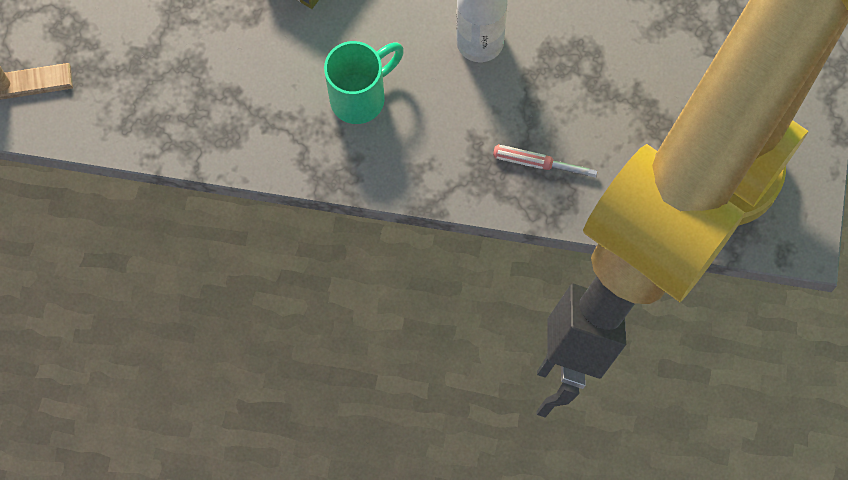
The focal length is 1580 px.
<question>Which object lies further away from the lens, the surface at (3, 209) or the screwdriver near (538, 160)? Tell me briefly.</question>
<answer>That's the surface at (3, 209).</answer>
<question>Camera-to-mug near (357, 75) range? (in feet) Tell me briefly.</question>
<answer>It's roughly 6.1 ft from the lens.</answer>
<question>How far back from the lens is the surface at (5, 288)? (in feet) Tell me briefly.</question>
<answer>8.7 ft or so.</answer>
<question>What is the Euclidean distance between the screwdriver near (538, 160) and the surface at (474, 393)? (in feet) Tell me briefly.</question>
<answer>Around 2.8 ft.</answer>
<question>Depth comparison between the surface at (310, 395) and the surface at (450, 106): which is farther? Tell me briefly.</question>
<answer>The surface at (310, 395) is deeper.</answer>
